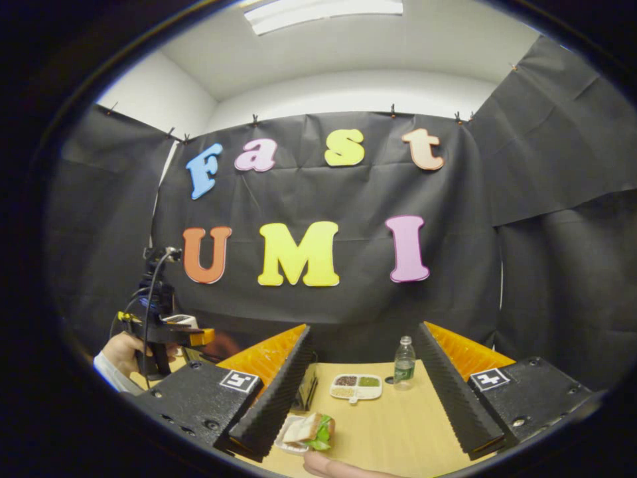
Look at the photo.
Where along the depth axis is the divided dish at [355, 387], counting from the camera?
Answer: 516 millimetres
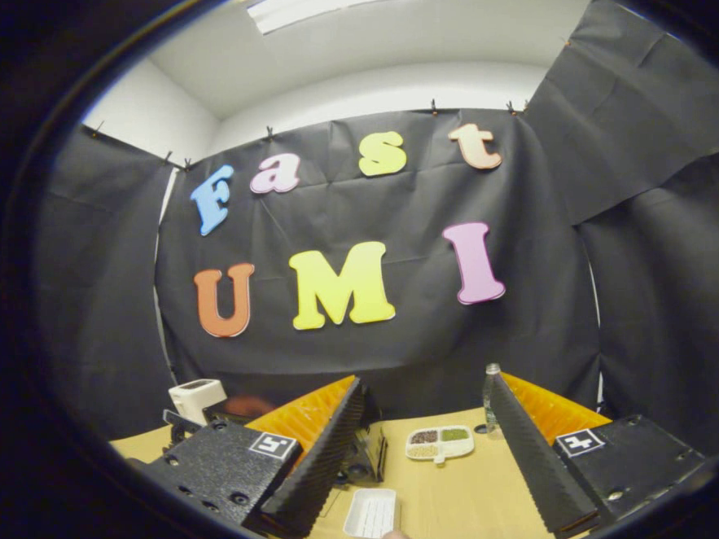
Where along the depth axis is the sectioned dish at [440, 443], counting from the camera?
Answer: 467 millimetres
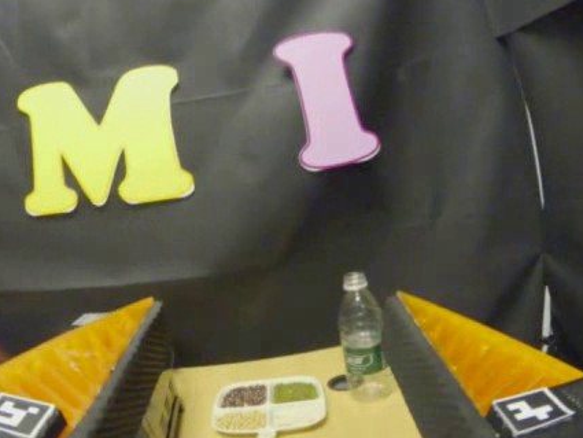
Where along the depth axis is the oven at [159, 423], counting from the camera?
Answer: 476 millimetres
